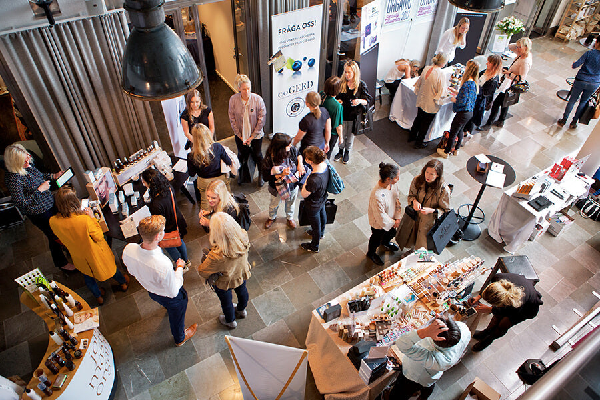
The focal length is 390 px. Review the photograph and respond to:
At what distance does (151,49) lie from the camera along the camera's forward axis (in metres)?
2.01

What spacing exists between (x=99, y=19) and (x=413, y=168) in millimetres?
4689

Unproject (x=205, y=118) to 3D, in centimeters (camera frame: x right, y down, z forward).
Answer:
(-120, -104, 501)

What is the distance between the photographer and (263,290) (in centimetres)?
454

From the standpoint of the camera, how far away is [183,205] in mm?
5535

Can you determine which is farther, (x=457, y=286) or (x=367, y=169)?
(x=367, y=169)

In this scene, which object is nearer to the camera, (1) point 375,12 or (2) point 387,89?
(1) point 375,12

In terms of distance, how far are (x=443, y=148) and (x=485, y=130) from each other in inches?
45.1

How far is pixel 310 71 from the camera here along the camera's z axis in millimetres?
6227

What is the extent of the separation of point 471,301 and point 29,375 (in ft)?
13.9

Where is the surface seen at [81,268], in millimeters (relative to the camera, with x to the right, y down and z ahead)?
(-2200, 686, 3955)

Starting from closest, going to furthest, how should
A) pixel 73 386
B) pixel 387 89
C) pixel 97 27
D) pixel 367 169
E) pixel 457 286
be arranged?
pixel 73 386, pixel 457 286, pixel 97 27, pixel 367 169, pixel 387 89

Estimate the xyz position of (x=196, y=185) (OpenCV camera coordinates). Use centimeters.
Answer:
(-150, -21, 569)

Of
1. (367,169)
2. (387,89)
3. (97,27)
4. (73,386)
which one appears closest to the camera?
(73,386)

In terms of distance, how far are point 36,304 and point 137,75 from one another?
2.46 metres

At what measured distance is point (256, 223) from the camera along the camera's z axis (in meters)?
5.29

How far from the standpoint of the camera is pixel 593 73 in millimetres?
6430

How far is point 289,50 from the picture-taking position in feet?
19.0

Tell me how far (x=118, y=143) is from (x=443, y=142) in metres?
4.97

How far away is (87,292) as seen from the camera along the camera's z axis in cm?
448

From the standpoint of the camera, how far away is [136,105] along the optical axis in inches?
203

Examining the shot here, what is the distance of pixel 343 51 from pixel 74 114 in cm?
433

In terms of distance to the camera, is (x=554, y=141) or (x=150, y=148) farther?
(x=554, y=141)
